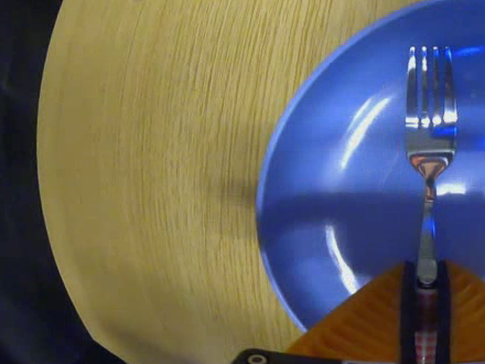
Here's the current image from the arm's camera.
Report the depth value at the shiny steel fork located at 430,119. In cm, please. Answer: 12.7 cm
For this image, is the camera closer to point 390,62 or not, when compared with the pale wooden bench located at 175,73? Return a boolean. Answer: true
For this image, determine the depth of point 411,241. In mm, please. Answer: 147 mm
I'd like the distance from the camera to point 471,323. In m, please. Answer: 0.084 m
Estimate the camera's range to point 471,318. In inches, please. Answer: 3.4 in
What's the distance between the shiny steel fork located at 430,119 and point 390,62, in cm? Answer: 3.2 cm
